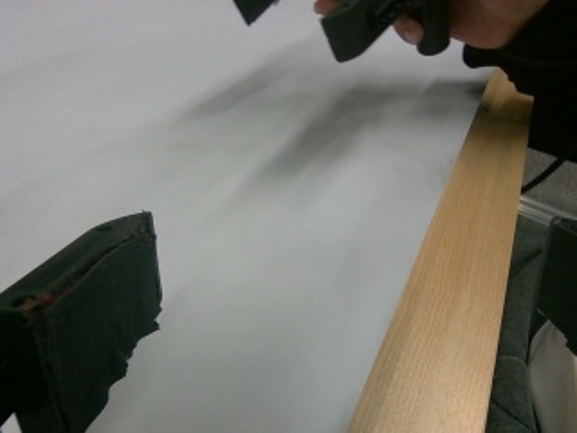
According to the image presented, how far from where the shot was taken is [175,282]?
6.98 inches

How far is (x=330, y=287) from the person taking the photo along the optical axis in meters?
0.180

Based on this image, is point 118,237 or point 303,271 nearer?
point 118,237

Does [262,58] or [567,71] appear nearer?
[567,71]

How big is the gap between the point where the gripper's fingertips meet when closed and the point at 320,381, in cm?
6.6

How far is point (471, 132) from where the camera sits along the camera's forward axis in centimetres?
31.5

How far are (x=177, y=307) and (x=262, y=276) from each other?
3.9 cm

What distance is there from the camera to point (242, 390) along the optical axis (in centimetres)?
14.5

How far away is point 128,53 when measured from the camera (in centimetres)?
34.0

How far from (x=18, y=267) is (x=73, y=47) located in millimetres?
240

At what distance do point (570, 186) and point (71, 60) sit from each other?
1.512 m

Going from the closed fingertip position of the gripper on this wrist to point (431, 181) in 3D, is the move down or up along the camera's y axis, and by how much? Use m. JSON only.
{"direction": "up", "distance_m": 0.030}

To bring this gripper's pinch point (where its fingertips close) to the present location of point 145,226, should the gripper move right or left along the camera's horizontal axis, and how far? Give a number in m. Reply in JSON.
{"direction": "left", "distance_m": 0.047}

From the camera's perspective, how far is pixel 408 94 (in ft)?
1.055

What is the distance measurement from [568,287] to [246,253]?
0.453 feet

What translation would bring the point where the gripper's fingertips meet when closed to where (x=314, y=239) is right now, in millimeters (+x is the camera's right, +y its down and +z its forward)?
(-2, 4, 87)

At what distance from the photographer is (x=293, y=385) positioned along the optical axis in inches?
5.81

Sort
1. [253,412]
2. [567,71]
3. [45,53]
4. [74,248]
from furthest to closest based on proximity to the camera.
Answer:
[45,53] > [567,71] > [253,412] > [74,248]

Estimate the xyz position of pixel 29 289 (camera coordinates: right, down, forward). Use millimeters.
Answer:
(-39, 11, 60)

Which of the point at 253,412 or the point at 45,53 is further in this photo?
the point at 45,53

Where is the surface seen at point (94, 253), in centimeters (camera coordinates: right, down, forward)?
(-3.4, 0.7, 7.1)

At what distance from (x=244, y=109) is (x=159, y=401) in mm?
205

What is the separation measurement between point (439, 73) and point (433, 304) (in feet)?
0.816

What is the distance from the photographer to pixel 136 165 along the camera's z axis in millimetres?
233

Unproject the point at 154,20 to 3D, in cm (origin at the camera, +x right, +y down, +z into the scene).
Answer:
(-13.4, -19.6, 39.9)

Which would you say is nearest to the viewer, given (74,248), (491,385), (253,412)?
(74,248)

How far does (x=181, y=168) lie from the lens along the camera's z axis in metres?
0.234
